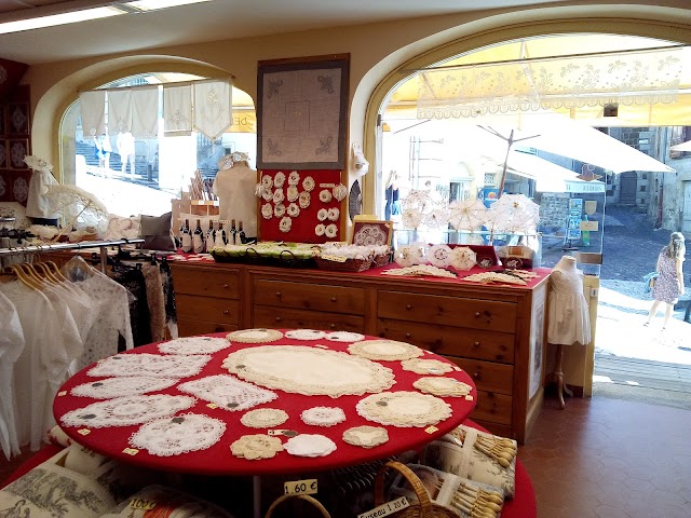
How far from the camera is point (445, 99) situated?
14.9ft

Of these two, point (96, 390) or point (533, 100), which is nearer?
point (96, 390)

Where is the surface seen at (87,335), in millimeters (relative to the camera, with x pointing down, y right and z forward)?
(426, -1441, 3070)

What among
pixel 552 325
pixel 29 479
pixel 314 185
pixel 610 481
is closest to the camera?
pixel 29 479

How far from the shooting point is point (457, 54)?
14.9 ft

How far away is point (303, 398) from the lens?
1.88 meters

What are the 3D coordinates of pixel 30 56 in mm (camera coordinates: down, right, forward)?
(-2140, -3328, 5801)

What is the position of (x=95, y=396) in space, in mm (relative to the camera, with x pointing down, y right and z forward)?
(463, -841, 1847)

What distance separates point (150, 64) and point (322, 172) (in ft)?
8.42

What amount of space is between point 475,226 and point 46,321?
2968mm

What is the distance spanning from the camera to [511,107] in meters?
4.28

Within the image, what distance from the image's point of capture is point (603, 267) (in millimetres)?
4961

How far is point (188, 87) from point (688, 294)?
202 inches

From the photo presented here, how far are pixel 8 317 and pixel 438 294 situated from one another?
2386 mm

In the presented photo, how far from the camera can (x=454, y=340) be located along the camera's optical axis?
3531 mm

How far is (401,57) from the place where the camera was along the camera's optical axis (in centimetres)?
462

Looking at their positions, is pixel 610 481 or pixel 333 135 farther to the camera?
pixel 333 135

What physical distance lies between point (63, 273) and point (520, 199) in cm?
314

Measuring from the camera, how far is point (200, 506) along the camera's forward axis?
5.15 feet

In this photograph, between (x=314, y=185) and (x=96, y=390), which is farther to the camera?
(x=314, y=185)

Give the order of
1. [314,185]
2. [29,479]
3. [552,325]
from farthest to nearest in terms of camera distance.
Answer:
[314,185]
[552,325]
[29,479]

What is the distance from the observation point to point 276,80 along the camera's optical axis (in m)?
4.78

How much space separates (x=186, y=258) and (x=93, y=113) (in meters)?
2.71
